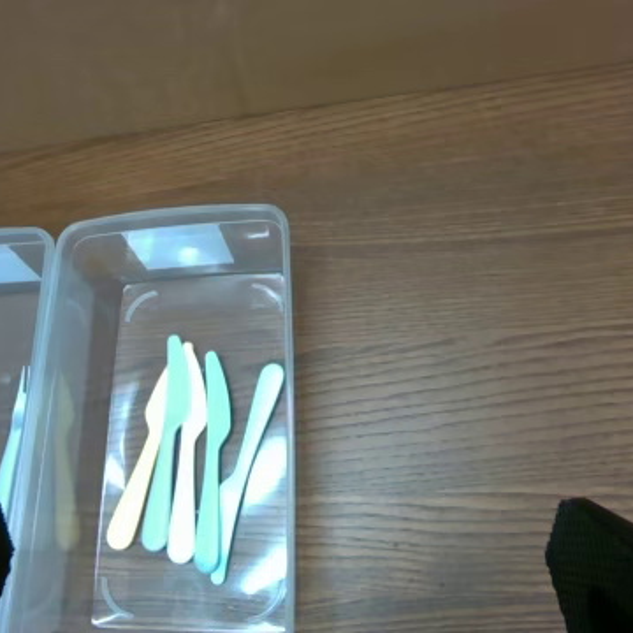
required lateral move for the light blue utensil at pixel (157, 517):
Left
the light blue utensil at pixel (157, 517) approach depth from the fingertips:
27.1 centimetres
lateral correction for the pale green plastic knife at pixel (218, 419):
Left
